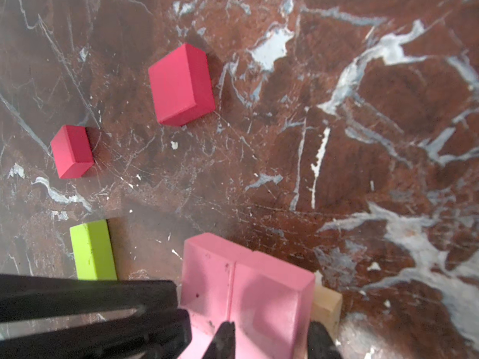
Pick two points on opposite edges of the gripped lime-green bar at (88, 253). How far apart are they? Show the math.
Physical size ≈ 3.0 cm
Opposite edges: (74, 256), (111, 249)
Size in pixels = √((111 - 74)² + (256 - 249)²) = 38 px
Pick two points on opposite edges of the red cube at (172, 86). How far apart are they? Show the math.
Physical size ≈ 3.3 cm
Opposite edges: (152, 90), (210, 79)
Size in pixels = √((210 - 152)² + (90 - 79)²) = 59 px
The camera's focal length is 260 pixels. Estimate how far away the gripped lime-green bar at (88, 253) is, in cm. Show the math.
Distance = focal length · physical size / size in pixels = 260 · 3.0 / 38 = 20.5 cm
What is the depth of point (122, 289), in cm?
10.6
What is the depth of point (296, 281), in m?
0.095
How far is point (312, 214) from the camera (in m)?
0.116
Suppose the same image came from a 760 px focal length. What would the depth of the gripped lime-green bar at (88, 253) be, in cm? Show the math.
Distance = focal length · physical size / size in pixels = 760 · 3.0 / 38 = 60.0 cm
